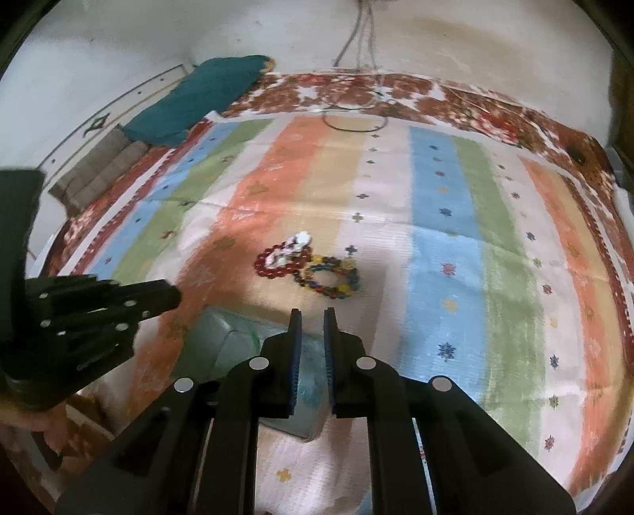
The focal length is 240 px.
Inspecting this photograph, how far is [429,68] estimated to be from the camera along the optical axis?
2.115ft

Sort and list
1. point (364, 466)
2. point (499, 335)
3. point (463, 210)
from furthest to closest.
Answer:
point (463, 210) > point (499, 335) > point (364, 466)

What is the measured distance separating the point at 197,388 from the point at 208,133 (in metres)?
0.803

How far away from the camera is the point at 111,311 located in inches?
4.01

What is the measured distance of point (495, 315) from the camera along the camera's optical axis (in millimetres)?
249

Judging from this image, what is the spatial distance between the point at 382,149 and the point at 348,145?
0.077 meters

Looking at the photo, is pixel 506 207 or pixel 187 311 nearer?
pixel 187 311

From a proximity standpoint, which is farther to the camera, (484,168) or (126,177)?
(126,177)

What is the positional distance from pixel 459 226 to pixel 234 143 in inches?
22.25

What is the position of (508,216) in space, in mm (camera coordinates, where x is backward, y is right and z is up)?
(-346, 360, 80)

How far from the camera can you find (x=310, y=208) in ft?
1.272

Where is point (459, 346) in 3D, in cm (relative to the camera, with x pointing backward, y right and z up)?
(-23.4, 16.6, -10.1)

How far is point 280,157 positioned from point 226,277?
0.305m

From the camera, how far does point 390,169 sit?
1.425 feet

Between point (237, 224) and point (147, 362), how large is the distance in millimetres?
255

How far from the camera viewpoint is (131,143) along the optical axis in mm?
632

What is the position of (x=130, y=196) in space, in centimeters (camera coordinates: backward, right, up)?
(-50.6, -50.7, 17.2)

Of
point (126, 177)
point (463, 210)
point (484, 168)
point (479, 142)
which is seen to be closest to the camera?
point (463, 210)

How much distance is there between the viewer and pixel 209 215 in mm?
400

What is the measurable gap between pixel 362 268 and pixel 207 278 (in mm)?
213

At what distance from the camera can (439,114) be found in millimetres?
593

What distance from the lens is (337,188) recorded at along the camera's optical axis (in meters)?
0.412

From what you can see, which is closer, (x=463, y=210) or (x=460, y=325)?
(x=460, y=325)
